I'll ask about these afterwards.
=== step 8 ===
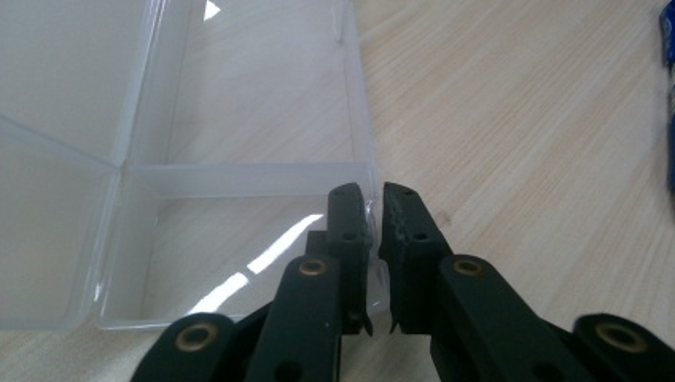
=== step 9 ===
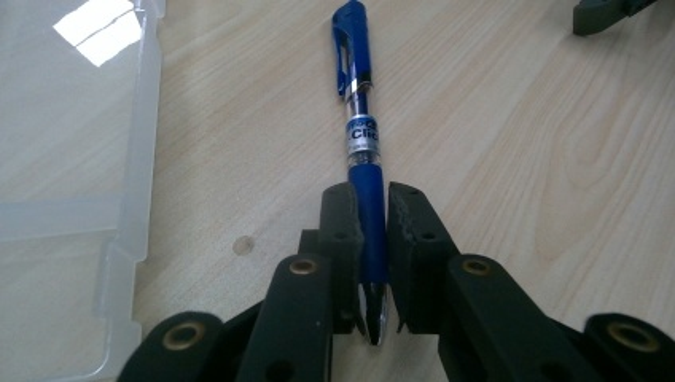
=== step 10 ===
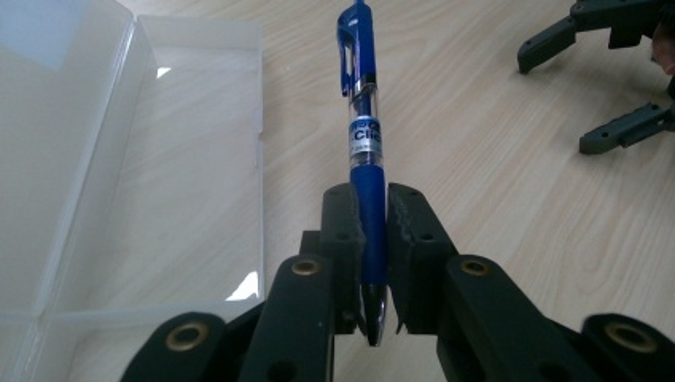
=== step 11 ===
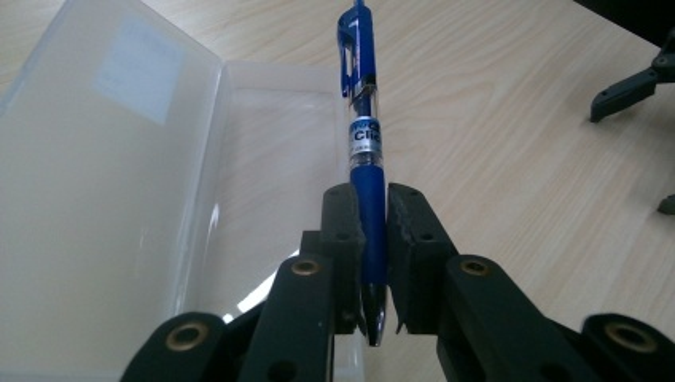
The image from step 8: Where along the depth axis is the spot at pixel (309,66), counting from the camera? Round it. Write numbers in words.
Fifteen centimetres.

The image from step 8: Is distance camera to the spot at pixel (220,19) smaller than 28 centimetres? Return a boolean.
True

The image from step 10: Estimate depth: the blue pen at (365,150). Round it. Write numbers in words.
Eleven centimetres.

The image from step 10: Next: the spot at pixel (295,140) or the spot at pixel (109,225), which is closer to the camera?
The spot at pixel (109,225).

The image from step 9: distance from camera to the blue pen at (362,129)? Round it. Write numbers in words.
Twelve centimetres.

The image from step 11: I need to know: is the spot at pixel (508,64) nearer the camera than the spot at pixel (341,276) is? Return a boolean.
False

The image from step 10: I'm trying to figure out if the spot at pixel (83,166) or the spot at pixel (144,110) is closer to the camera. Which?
The spot at pixel (83,166).

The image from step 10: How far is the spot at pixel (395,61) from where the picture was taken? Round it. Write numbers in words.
Twenty-four centimetres.

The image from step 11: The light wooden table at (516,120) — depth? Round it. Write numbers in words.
Twenty-four centimetres.

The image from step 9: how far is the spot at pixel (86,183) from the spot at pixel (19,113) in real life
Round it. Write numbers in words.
Four centimetres.

